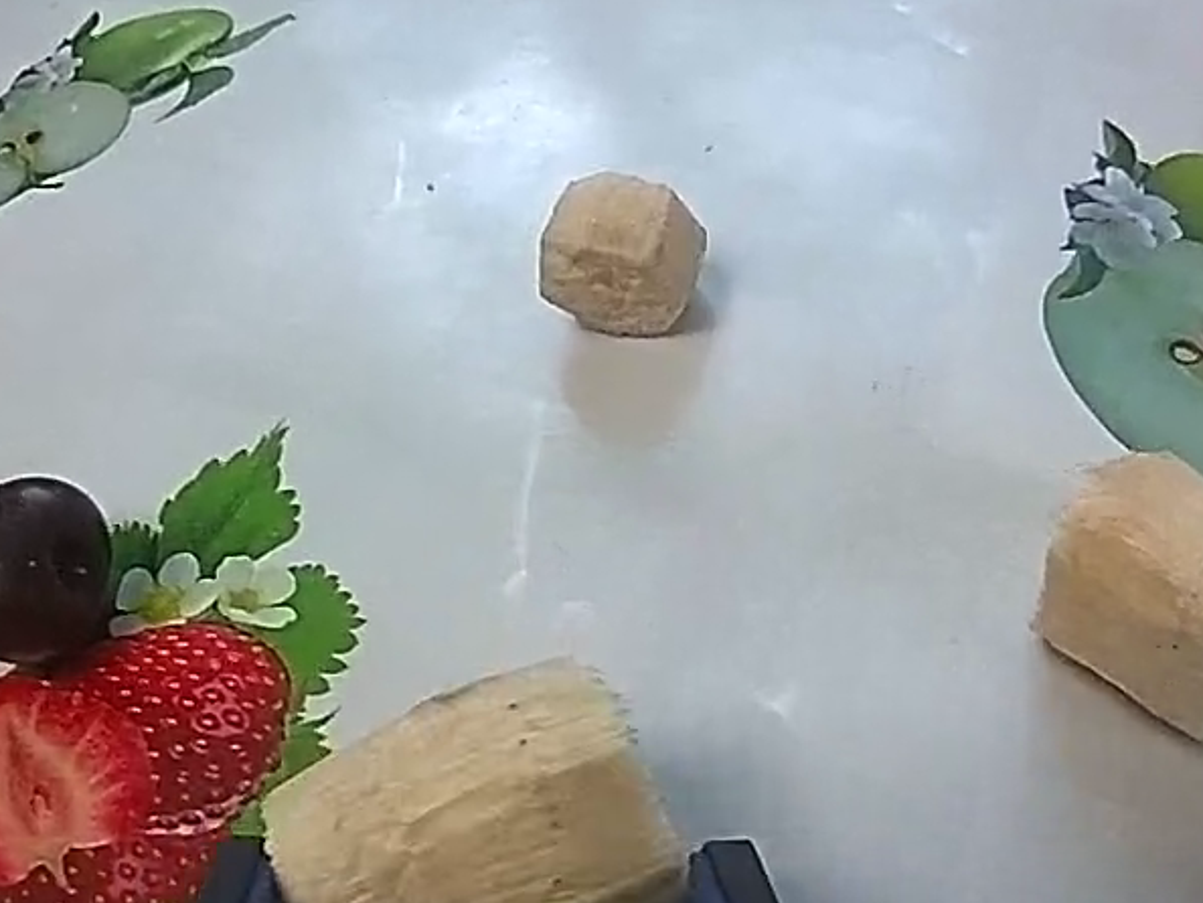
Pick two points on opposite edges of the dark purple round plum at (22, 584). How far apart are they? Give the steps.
Actual size ~ 2.7 cm
Edge pixels: (22, 478), (22, 665)
Apparent size = 665 - 478 = 187 px
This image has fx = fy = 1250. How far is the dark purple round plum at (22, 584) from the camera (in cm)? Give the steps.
Depth = focal length * actual size / apparent size = 1250 * 2.7 / 187 = 18.0 cm
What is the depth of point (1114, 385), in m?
0.175
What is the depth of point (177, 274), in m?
0.236
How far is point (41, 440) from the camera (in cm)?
21.5
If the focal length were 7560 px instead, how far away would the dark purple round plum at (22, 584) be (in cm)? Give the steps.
Depth = focal length * actual size / apparent size = 7560 * 2.7 / 187 = 109.2 cm
